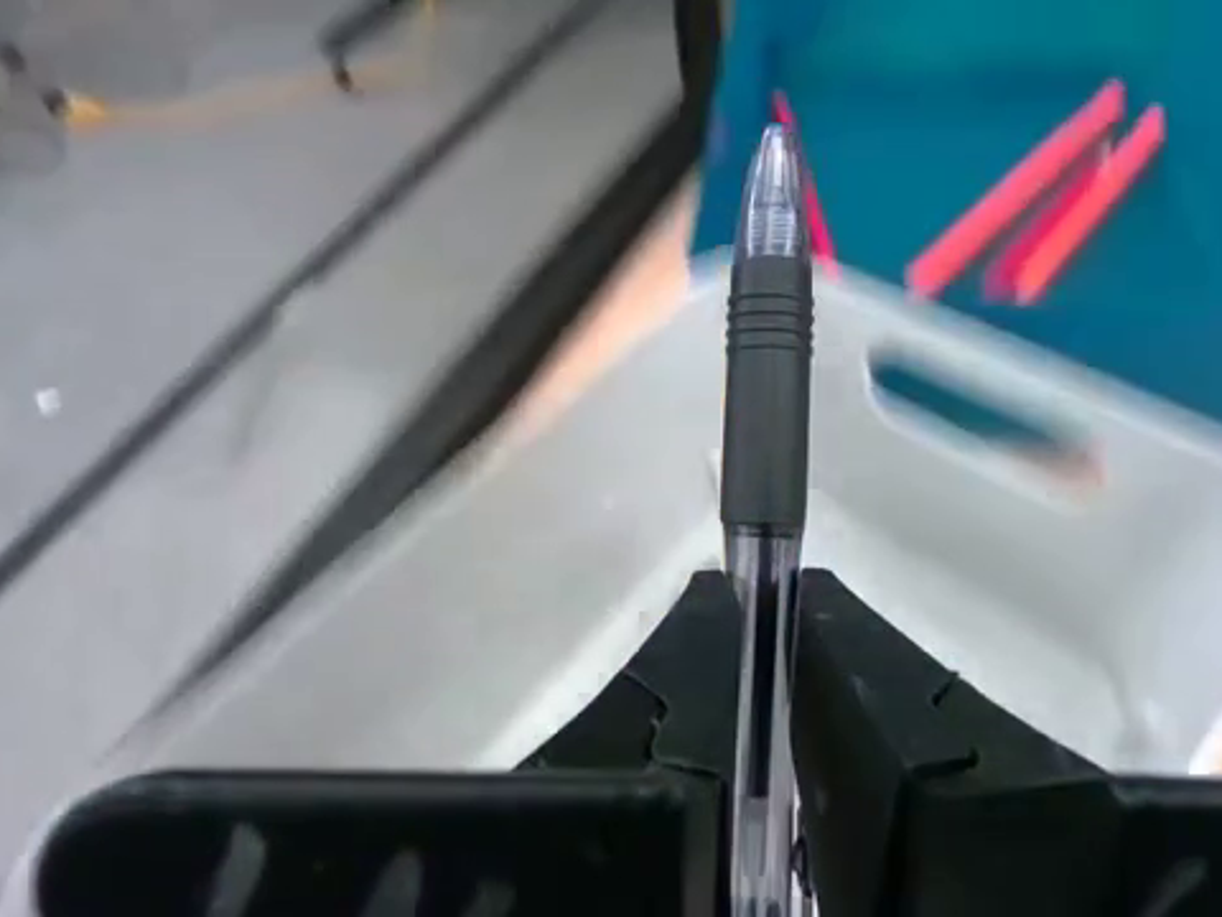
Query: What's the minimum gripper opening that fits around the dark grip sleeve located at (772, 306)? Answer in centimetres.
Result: 1.0 cm.
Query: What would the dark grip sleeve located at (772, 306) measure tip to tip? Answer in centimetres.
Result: 3.4 cm.
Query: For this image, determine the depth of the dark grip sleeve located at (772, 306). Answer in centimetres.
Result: 10.5 cm.
